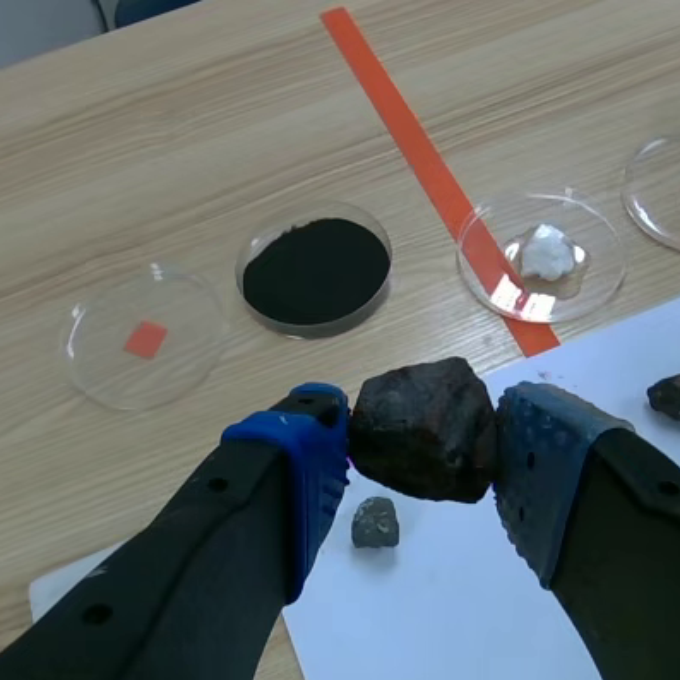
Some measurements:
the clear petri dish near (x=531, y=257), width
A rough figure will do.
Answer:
4 inches
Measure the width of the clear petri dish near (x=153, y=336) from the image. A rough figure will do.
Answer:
3 inches
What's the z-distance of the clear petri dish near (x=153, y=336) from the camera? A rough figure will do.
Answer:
15 inches
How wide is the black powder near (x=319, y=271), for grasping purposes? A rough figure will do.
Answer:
3 inches
